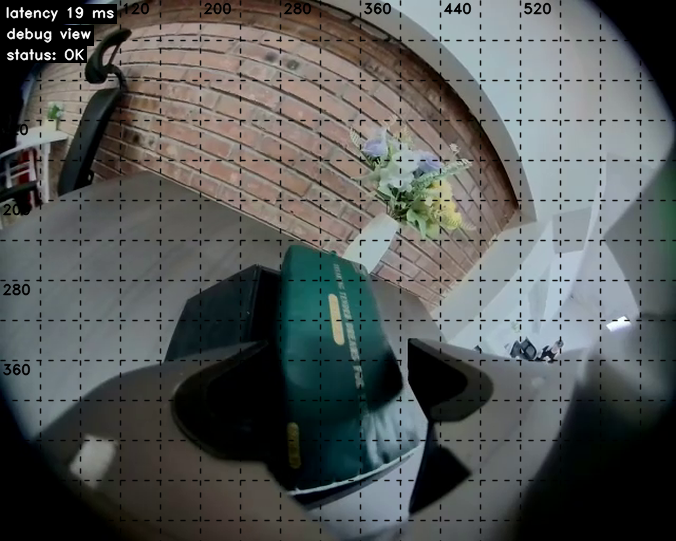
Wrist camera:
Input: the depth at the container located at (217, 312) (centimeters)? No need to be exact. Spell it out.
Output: Twelve centimetres.
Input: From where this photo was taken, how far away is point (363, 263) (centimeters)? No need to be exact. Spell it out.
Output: Thirty-four centimetres.
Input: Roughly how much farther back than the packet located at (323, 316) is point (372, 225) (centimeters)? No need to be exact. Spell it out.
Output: Twenty-one centimetres.
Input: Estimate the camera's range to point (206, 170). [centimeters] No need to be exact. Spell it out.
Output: Thirty-four centimetres.
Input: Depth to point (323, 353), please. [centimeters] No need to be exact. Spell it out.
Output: Nine centimetres.
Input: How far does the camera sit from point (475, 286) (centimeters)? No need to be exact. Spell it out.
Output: Sixty-four centimetres.
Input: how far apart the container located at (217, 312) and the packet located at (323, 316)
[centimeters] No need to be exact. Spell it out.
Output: Eleven centimetres.
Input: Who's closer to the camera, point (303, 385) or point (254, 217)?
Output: Point (303, 385).
